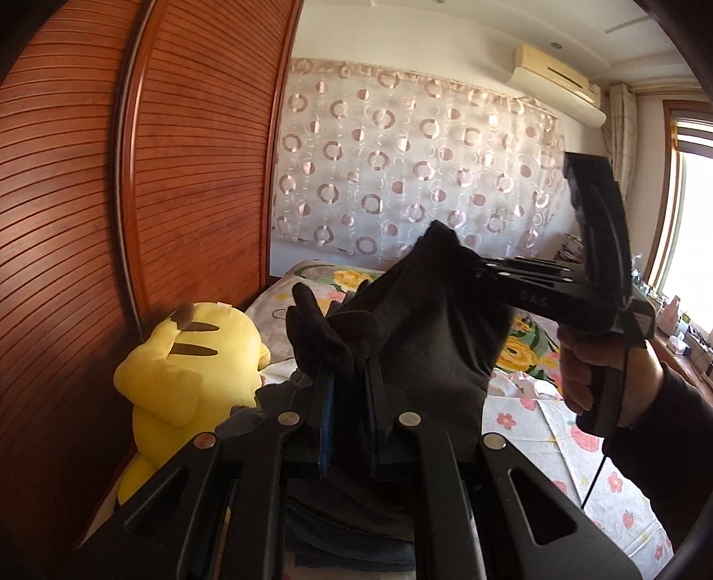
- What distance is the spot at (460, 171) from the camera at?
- Around 65.7 inches
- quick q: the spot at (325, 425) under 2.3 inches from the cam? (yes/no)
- No
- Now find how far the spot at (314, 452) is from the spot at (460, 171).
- Around 79.5 inches
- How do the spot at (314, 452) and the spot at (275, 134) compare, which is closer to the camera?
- The spot at (314, 452)
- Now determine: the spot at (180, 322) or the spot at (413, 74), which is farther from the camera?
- The spot at (413, 74)
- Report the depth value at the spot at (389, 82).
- Around 56.8 inches
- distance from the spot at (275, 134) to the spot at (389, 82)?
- Around 45.2 inches
